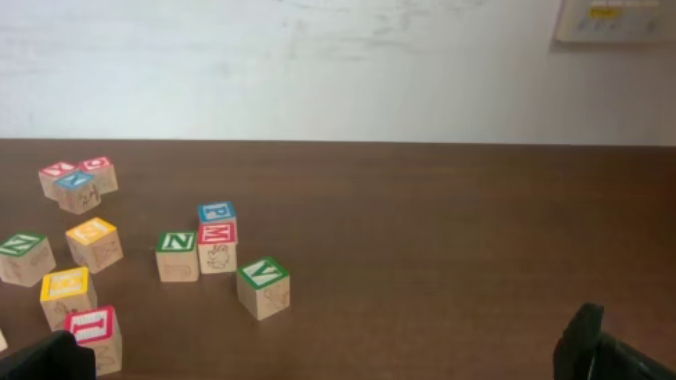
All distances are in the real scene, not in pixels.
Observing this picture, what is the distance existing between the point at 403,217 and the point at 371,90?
0.209m

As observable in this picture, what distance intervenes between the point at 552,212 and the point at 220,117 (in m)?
0.420

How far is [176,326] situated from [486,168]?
425 mm

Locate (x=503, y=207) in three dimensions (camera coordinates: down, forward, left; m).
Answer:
(0.019, 0.501, -0.178)

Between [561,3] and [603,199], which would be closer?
[603,199]

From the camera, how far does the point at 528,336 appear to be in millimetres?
337

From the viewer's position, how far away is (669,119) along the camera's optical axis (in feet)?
2.193

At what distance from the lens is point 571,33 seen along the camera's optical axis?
1.947ft

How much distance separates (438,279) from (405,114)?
299mm

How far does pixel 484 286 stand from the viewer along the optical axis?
1.256 feet

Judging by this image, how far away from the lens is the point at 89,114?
584 millimetres

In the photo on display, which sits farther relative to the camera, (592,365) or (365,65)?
(365,65)

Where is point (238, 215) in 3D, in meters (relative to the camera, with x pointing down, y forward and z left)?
(0.026, 0.452, 0.101)

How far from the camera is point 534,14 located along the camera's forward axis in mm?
578

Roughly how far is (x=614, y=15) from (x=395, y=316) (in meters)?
0.499

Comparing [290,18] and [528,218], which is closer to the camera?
[528,218]

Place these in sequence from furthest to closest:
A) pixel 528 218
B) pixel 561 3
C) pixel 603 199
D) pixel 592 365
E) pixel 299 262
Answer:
pixel 561 3 → pixel 603 199 → pixel 528 218 → pixel 299 262 → pixel 592 365

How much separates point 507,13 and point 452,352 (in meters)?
0.438

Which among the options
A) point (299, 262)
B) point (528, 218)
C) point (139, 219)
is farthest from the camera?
point (528, 218)

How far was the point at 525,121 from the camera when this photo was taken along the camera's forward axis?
2.124 ft

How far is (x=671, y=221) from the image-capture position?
49.8 cm

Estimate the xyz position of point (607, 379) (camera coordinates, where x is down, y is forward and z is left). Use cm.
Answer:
(3.3, 8.1, -4.6)

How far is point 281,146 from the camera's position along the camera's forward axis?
61.2 cm
